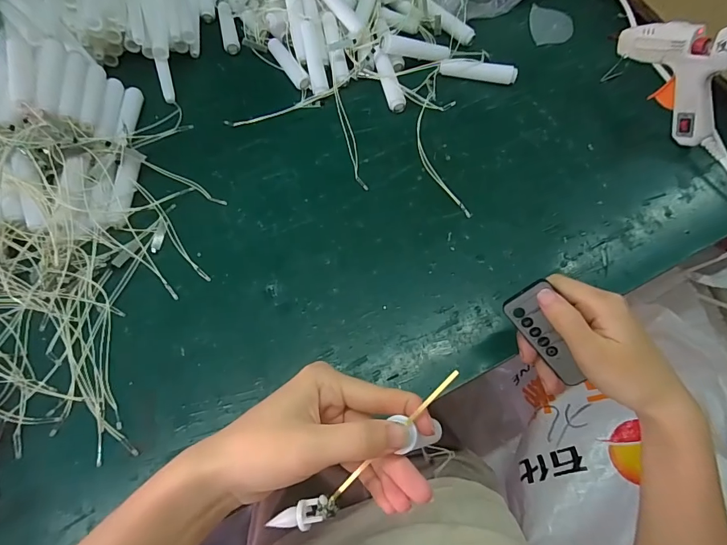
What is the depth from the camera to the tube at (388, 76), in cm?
46.5
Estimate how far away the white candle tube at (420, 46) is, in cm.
47.9
